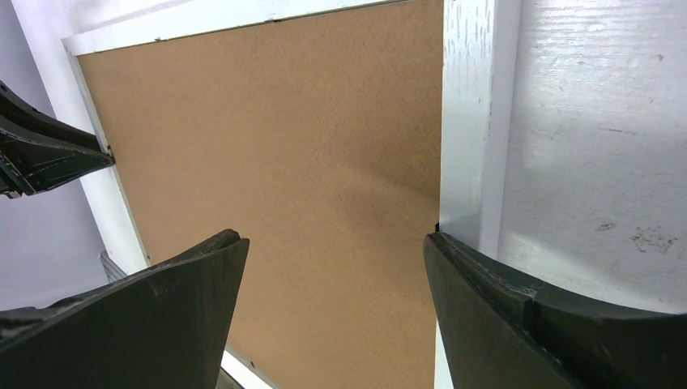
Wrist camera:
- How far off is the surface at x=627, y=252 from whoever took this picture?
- 13 cm
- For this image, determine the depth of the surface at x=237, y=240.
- 14 cm
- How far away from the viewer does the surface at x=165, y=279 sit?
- 9 cm
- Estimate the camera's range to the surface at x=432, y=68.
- 14 cm
